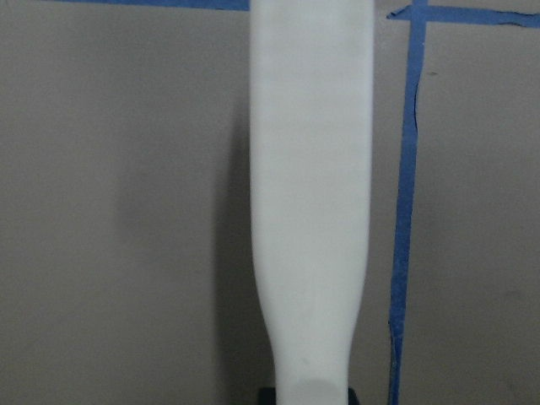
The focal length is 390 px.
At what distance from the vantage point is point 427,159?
0.810ft

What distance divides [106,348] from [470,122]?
273 mm

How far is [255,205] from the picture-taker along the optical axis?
0.392ft

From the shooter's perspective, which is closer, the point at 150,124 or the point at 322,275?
the point at 322,275

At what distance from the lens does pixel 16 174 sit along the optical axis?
0.253 m

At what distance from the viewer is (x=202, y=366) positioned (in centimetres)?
24.9

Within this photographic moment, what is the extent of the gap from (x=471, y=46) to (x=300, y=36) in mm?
187

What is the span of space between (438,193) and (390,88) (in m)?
0.073

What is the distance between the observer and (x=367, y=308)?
247mm

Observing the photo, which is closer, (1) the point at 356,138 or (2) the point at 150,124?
(1) the point at 356,138

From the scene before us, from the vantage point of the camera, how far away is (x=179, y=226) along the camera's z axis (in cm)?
25.1

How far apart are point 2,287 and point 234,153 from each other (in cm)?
17.4

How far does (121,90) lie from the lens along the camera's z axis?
0.828ft

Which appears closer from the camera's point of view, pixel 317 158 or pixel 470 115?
pixel 317 158

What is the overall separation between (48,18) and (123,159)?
0.347ft

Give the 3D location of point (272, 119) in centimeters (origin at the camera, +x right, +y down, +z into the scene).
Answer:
(0.0, -2.4, 11.4)

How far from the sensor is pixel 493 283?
0.805 ft

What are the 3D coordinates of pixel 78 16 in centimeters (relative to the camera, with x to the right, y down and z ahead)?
(-12.5, -12.1, 25.3)

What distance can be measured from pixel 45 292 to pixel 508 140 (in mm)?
312

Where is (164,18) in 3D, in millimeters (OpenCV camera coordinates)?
(-69, -118, 252)

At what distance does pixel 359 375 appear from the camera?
0.808ft
